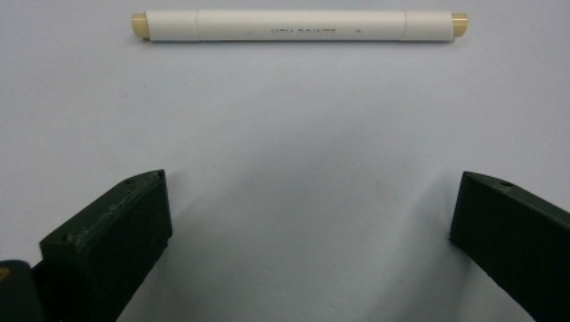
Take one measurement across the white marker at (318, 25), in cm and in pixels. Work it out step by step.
Physical size ~ 14.8 cm
Endpoints: (132, 25), (467, 25)
Apparent size = 467 - 132 = 335 px
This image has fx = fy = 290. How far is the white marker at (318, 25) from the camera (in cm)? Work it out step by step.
Distance from the camera = focal length * physical size / apparent size = 290 * 14.8 / 335 = 12.8 cm
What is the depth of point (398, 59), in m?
0.132
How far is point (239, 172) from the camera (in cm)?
10.8
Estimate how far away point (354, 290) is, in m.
0.091
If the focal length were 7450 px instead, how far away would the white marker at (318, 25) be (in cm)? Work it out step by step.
Distance from the camera = focal length * physical size / apparent size = 7450 * 14.8 / 335 = 329.1 cm
